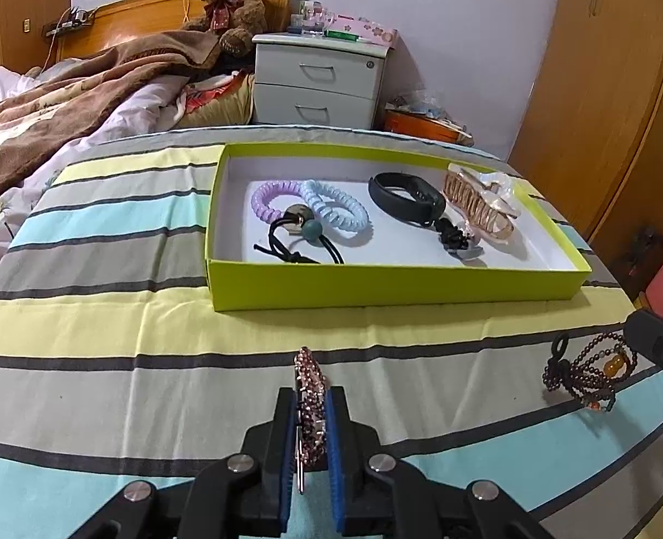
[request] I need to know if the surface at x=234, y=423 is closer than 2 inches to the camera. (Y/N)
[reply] N
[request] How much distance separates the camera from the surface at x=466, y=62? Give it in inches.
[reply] ~45.1 inches
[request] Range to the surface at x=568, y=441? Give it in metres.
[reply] ~0.140 metres
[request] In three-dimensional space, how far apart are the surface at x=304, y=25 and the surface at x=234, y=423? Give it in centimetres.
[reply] ~124.1 centimetres
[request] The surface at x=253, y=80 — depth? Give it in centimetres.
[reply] ~97.2 centimetres
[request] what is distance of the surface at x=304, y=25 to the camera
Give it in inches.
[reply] ~37.5 inches
